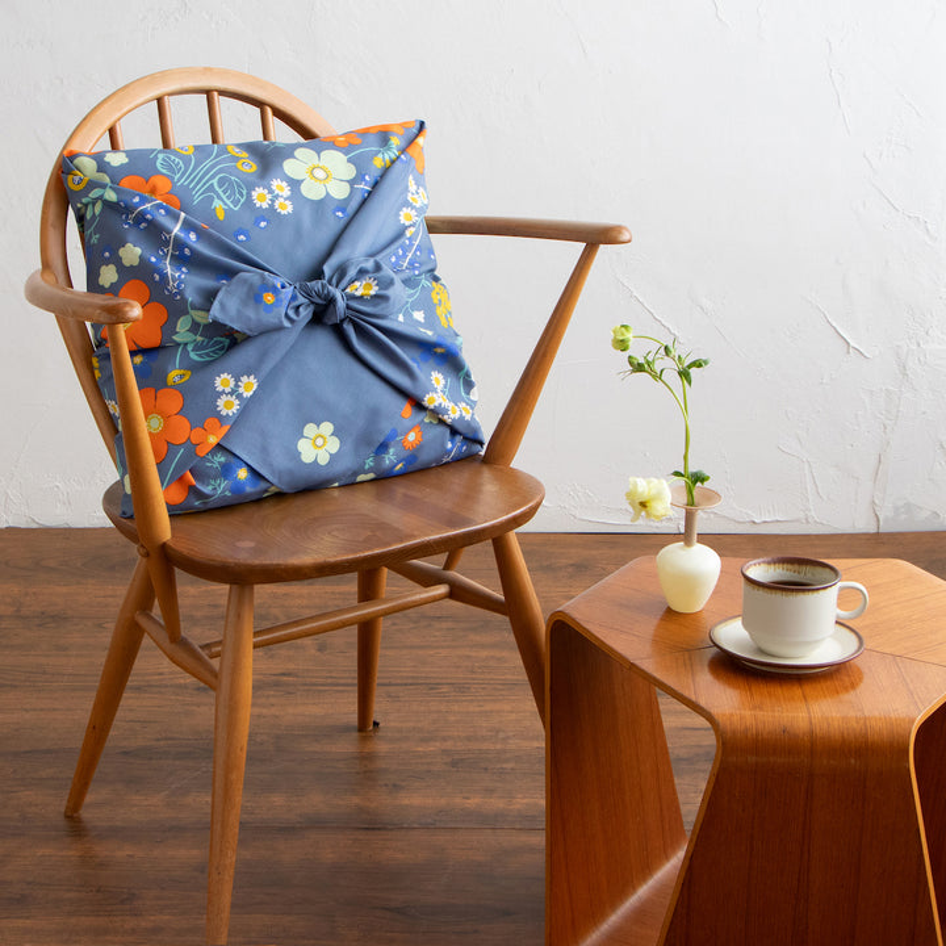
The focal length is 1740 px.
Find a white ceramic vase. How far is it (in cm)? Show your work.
Location: (689, 557)
Edge pixels: (683, 612), (698, 486)
Size in pixels = √((698 - 683)² + (612 - 486)²) = 127 px
Real size ≈ 13.0 cm
Depth = focal length × real size / size in pixels = 1740 × 13.0 / 127 = 178.1 cm
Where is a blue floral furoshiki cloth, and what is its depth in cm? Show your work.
Location: (276, 310)
Edge pixels: (95, 153), (434, 464)
Size in pixels = √((434 - 95)² + (464 - 153)²) = 460 px
Real size ≈ 53.8 cm
Depth = focal length × real size / size in pixels = 1740 × 53.8 / 460 = 203.5 cm
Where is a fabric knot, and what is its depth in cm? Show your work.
Location: (310, 298)
Edge pixels: (210, 309), (402, 288)
Size in pixels = √((402 - 210)² + (309 - 288)²) = 193 px
Real size ≈ 22.6 cm
Depth = focal length × real size / size in pixels = 1740 × 22.6 / 193 = 203.8 cm
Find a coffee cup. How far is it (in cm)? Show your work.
Location: (794, 603)
Edge pixels: (743, 608), (867, 598)
Size in pixels = √((867 - 743)² + (608 - 598)²) = 124 px
Real size ≈ 12.0 cm
Depth = focal length × real size / size in pixels = 1740 × 12.0 / 124 = 168.4 cm
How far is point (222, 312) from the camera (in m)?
1.978
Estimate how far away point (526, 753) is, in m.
2.315
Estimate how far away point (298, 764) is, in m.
2.299
